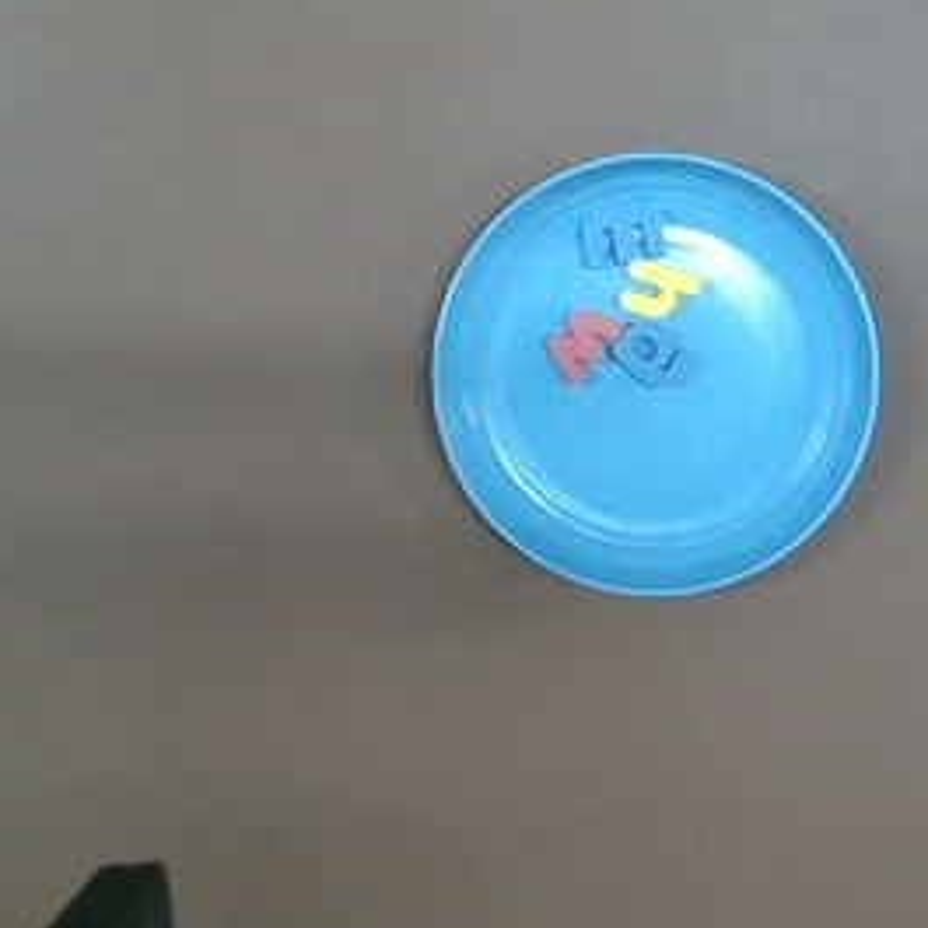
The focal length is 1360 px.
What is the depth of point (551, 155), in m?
0.61
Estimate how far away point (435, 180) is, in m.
0.61
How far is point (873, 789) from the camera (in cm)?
64.3
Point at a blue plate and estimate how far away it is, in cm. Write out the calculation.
Pixel: (653, 344)
Edges: (435, 374), (877, 374)
Apparent span = 877 - 435 = 442 px
Actual span ~ 19.5 cm
Depth = focal length * actual span / apparent span = 1360 * 19.5 / 442 = 60.0 cm
